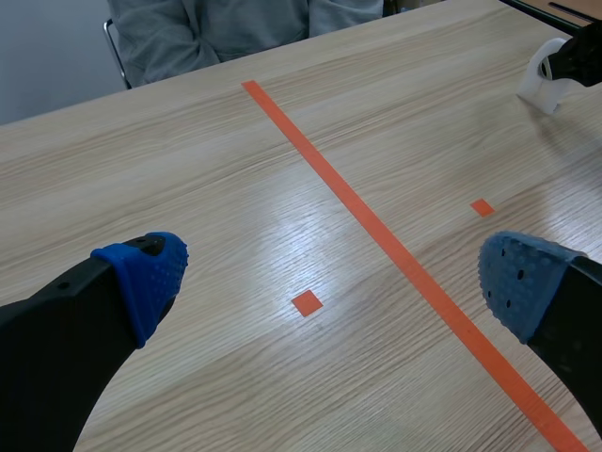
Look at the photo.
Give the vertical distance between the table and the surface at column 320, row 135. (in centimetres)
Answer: 0.0 centimeters
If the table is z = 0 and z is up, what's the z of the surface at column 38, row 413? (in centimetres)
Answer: 22.9 centimeters
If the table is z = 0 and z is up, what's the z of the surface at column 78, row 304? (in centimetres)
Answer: 23.2 centimeters
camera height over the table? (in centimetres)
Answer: 30.1 centimeters
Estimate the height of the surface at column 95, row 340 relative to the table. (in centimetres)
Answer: 22.3 centimeters
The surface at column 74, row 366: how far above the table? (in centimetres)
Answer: 22.5 centimeters
